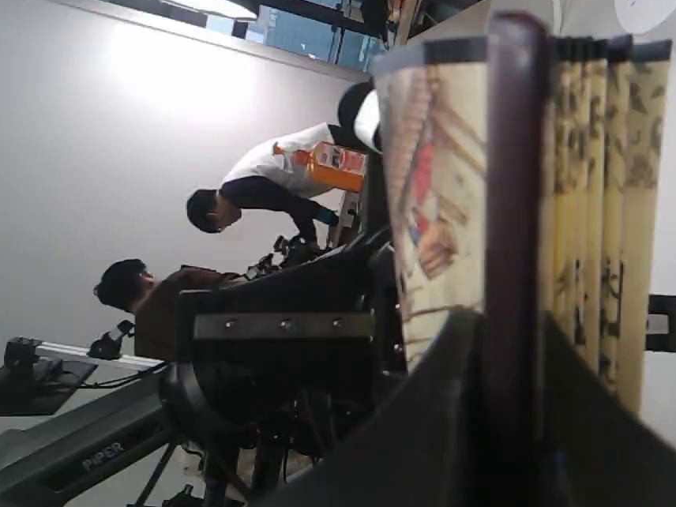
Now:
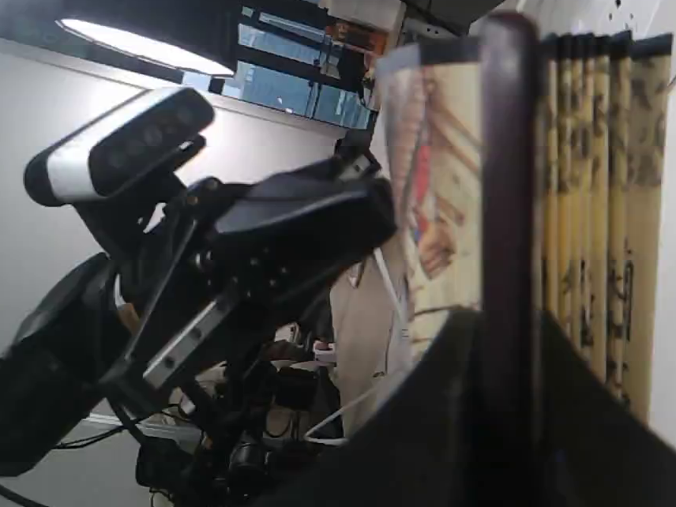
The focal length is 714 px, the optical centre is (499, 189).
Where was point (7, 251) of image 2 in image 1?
[39, 195]
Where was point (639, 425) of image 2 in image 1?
on the gripper
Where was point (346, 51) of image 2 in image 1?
out of view
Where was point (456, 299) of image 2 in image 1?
moved
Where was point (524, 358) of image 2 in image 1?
on the gripper
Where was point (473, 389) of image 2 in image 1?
on the gripper
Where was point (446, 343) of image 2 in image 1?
on the gripper
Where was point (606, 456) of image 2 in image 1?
on the gripper
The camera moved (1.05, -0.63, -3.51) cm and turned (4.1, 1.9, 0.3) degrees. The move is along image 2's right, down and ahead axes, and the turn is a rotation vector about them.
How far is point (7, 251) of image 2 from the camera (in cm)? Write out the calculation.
Match in image 1: (39, 195)
Lens distortion: small
Corrected for the turn = (39, 195) rotated by (-4.1, -1.9, -0.3) degrees = (3, 249)
Disparity in x = 3 - 7 = -4 px, too small to triangulate
Depth: about 309.4 cm
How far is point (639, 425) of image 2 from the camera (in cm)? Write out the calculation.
Match in image 1: it moves with the camera, so can't triangulate
Depth: about 7.9 cm
